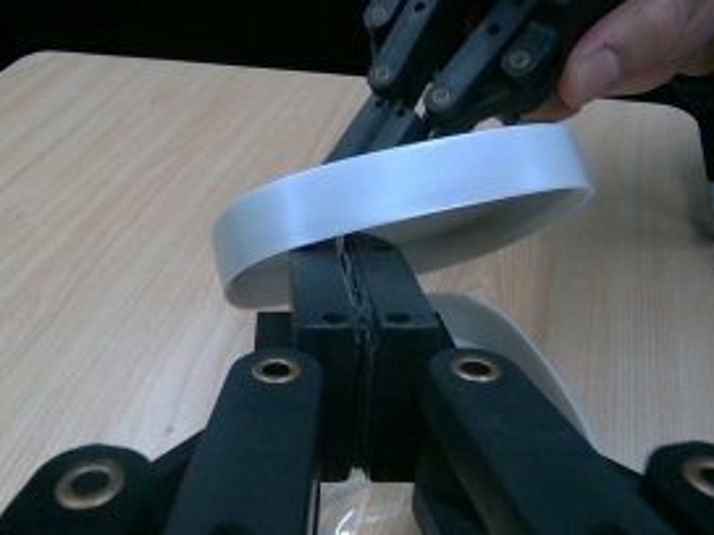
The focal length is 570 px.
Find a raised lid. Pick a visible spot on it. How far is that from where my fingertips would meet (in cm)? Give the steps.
Where the fingertips would meet: pixel (350, 298), depth ≈ 11.2 cm
Raised lid: pixel (426, 192), depth ≈ 10.7 cm
Ahead = object depth − fingertip depth = 10.7 − 11.2 = -0.5 cm
Right of the fingertips ≈ 1.4 cm
Down from the fingertips ≈ -2.0 cm
Straight-line distance = √(ahead² + right² + down²) = √((-0.5)² + 1.4² + (-2.0)²) = 2.5 cm
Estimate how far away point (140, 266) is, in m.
0.341
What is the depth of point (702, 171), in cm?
36.1
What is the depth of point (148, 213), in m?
0.376
